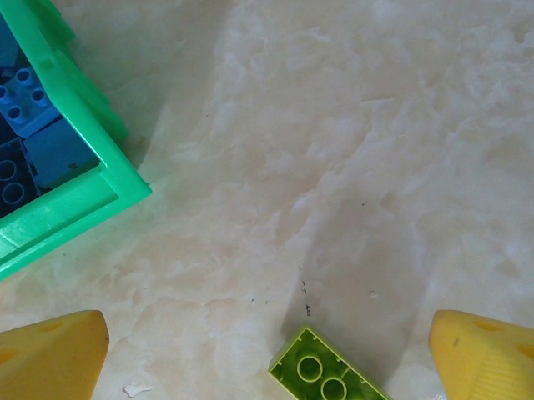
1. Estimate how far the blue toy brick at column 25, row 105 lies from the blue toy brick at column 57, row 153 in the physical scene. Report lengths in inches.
The actual distance between the blue toy brick at column 57, row 153 and the blue toy brick at column 25, row 105 is close to 1.3 inches.
